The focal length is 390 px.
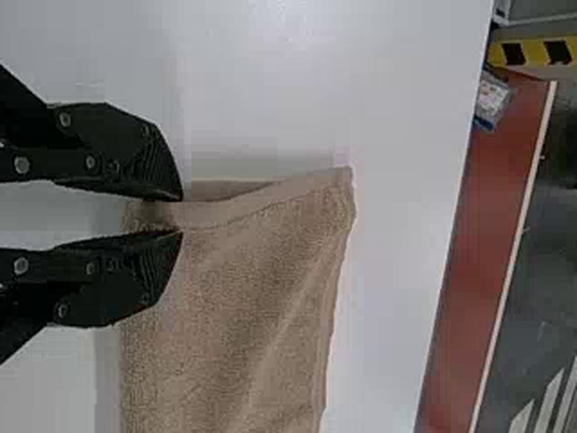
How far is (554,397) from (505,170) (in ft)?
12.878

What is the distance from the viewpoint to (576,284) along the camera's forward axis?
13.019 feet

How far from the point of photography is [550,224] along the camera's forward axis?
3.031 m

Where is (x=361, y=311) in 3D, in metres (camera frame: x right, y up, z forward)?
(0.069, -0.089, 0.364)

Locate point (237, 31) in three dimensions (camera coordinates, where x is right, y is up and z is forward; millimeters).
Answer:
(-30, 109, 231)

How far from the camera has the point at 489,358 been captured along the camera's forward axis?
290.3 centimetres

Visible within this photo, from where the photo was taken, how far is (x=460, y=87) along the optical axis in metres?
0.364

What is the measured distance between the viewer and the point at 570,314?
4144 mm

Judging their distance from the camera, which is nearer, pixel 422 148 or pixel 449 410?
pixel 422 148

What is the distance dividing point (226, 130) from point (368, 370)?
286 millimetres

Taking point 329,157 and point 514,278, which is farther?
point 514,278

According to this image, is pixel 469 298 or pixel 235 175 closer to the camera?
pixel 235 175

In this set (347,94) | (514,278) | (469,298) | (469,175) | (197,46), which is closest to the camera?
(197,46)

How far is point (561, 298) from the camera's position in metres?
3.753

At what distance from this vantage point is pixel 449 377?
254.0cm

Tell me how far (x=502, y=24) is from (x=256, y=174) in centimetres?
194.0

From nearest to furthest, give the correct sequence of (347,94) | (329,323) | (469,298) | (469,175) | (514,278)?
(347,94) < (329,323) < (469,175) < (469,298) < (514,278)

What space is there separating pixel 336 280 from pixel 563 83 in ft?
9.893

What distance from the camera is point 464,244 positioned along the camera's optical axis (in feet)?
7.103

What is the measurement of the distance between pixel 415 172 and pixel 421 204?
36 mm

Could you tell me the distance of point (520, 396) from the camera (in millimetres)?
3694

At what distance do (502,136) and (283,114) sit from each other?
2.254 meters

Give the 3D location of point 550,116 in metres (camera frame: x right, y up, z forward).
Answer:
(1.778, 0.679, 2.512)
